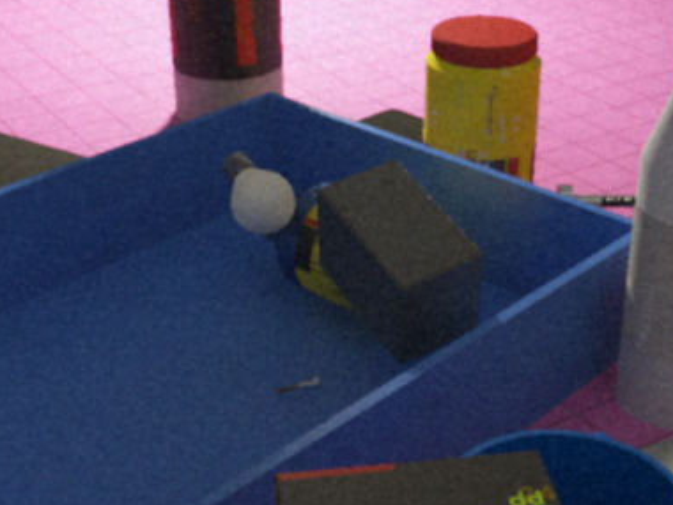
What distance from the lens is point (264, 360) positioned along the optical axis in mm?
706

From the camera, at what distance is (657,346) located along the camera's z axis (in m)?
0.63

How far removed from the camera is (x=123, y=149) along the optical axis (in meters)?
0.78

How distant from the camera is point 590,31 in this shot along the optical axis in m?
1.22

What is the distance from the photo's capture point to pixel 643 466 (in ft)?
1.55

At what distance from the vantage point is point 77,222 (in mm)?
776

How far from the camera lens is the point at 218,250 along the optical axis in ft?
2.69

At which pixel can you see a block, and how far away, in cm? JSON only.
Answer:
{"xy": [399, 261], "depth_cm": 60.6}
